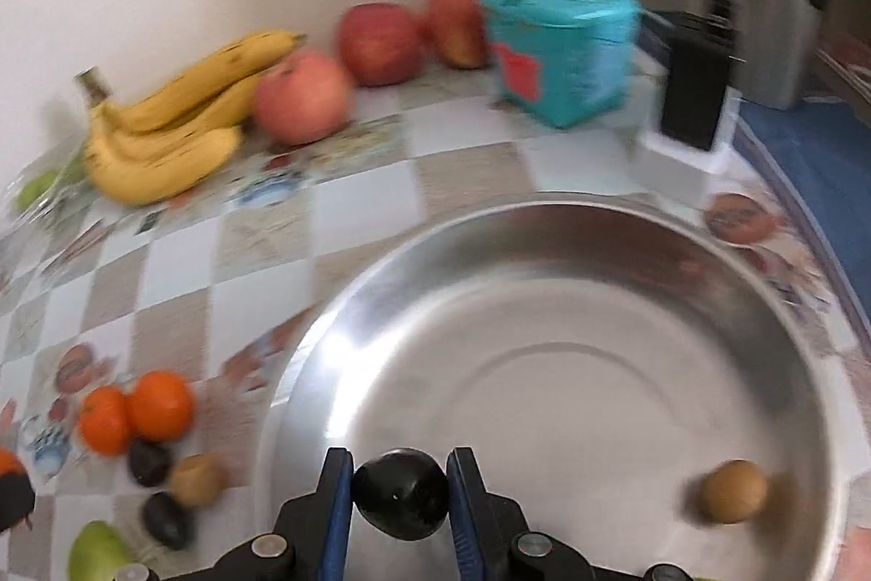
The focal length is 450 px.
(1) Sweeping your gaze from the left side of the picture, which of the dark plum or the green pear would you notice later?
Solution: The dark plum
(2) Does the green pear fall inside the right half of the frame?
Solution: No
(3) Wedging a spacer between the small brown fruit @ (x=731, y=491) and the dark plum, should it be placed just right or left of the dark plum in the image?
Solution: Right
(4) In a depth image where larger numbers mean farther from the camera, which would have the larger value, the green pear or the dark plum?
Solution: The green pear
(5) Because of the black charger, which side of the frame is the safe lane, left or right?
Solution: Left
